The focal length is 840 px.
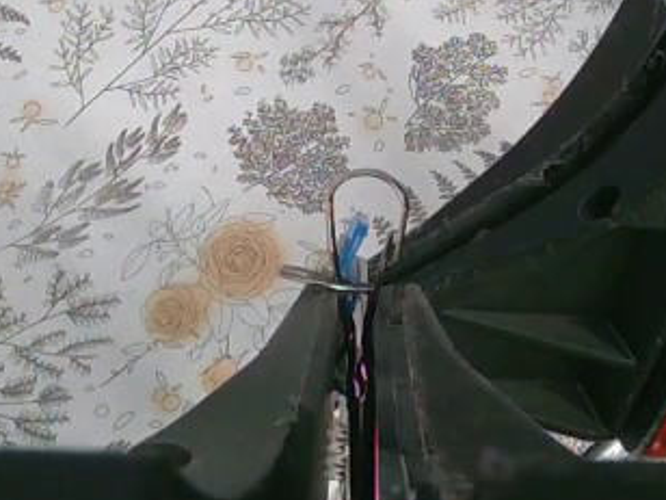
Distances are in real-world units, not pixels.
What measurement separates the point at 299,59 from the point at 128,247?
12.8cm

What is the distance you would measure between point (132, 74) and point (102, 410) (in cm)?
16.4

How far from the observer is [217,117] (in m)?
0.425

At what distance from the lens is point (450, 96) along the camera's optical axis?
17.15 inches

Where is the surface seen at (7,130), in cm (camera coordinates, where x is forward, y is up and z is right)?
(41.6, 5.9, -15.9)

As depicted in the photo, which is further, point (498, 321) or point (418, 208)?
point (418, 208)

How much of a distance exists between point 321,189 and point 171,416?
0.429ft

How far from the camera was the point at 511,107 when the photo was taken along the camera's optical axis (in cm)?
43.8

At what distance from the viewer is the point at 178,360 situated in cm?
41.0

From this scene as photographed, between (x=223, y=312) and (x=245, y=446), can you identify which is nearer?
(x=245, y=446)

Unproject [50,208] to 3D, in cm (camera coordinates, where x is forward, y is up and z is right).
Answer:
(41.3, 2.0, -13.6)

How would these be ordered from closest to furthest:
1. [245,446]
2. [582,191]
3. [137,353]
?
1. [245,446]
2. [582,191]
3. [137,353]

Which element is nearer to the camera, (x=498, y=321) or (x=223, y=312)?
(x=498, y=321)

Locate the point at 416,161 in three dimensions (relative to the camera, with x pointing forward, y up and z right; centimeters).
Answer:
(43.0, 4.6, 4.3)

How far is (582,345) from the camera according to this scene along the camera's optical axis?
0.195 meters

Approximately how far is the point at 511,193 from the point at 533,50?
10.88 inches

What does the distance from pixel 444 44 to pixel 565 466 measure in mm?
425

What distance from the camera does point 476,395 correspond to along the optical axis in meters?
0.094

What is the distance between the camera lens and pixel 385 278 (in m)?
0.196

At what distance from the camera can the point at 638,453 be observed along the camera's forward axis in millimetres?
200

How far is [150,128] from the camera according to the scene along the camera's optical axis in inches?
16.60

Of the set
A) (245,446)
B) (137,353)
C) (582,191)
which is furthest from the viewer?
(137,353)

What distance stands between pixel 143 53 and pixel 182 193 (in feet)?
0.247
